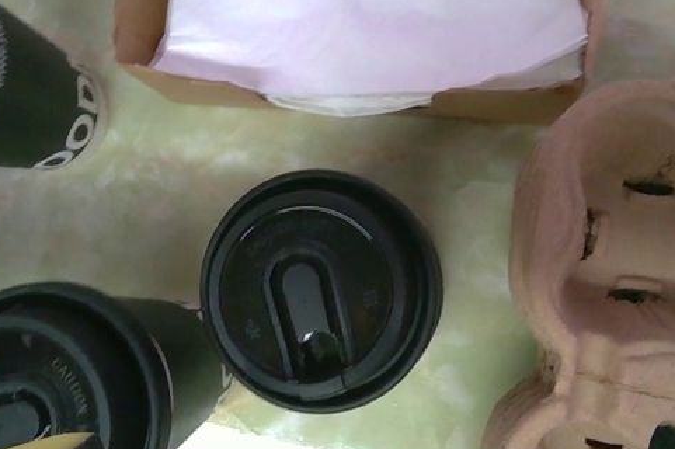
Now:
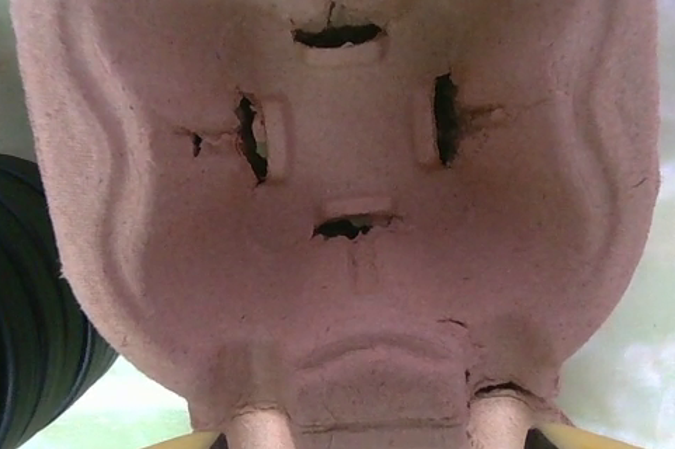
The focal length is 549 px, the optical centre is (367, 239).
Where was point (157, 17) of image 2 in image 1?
[584, 163]
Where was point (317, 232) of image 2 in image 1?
[610, 295]
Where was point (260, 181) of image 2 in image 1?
[584, 257]
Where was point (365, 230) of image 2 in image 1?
[641, 300]
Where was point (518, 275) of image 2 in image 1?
out of view
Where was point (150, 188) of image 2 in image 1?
[574, 243]
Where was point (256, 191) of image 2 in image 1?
[580, 262]
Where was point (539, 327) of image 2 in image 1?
out of view
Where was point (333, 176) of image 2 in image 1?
[627, 265]
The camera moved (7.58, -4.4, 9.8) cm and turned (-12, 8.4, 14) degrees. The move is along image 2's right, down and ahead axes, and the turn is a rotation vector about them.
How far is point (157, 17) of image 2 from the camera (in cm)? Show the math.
Same point in image 1: (584, 163)
Lens distortion: small
Corrected for the turn = (584, 163) rotated by (12, -8.4, -14) degrees = (467, 5)
Parallax in x = 467 - 157 = 310 px
Pixels from centre = 467 - 367 = 100 px
Depth = (focal length * move right - pixels from centre * move ahead) / parallax = (549 * 7.58 - 100 * 9.8) / 310 = (4161.42 - 980) / 310 = 3181.42 / 310 = 10.3 cm
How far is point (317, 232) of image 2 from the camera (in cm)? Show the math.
Same point in image 1: (610, 295)
Lens distortion: small
Corrected for the turn = (610, 295) rotated by (12, -8.4, -14) degrees = (514, 132)
Parallax in x = 514 - 317 = 197 px
Pixels from centre = 514 - 367 = 147 px
Depth = (focal length * move right - pixels from centre * move ahead) / parallax = (549 * 7.58 - 147 * 9.8) / 197 = (4161.42 - 1440.6) / 197 = 2720.82 / 197 = 13.8 cm
